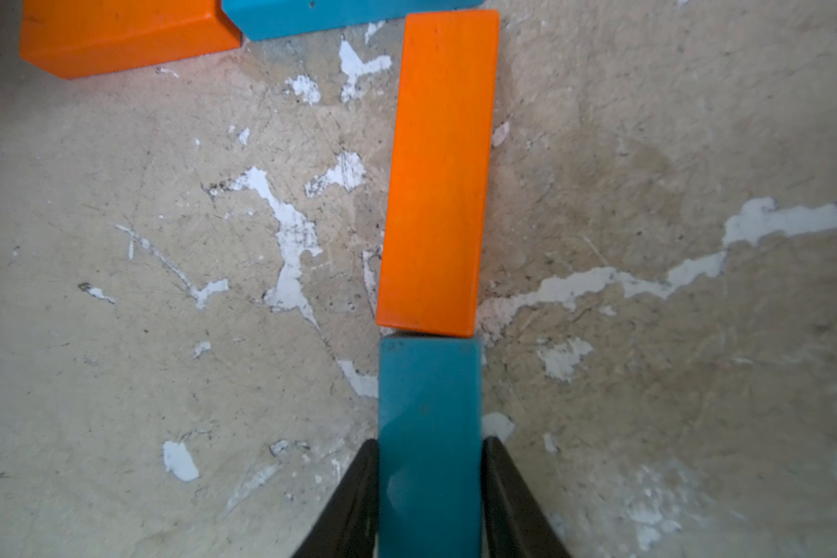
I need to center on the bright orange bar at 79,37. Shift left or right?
Left
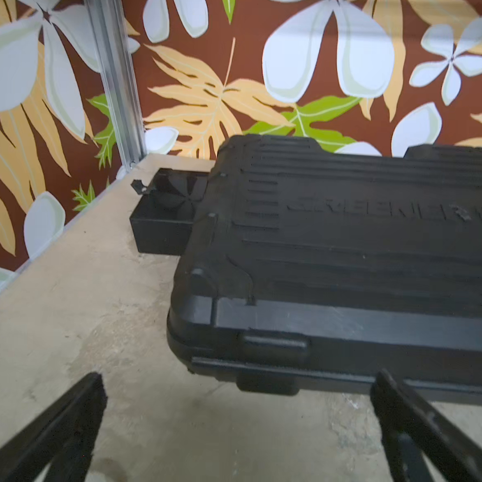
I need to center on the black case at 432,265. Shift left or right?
Right
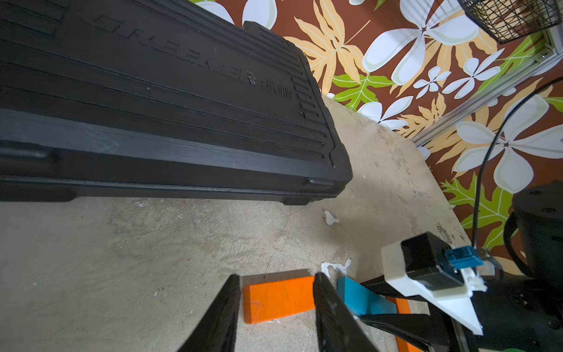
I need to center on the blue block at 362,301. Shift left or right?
Right
